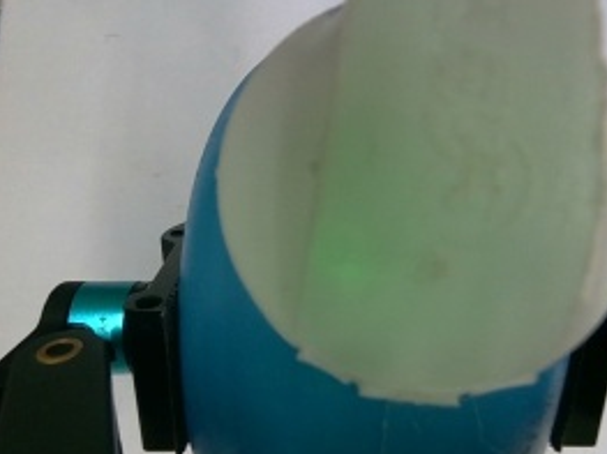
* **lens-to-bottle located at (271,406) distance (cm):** 6.9
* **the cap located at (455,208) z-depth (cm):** 6.4
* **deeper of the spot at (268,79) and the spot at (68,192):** spot at (68,192)
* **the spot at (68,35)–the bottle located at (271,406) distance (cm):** 26.2
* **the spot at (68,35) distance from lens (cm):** 26.3
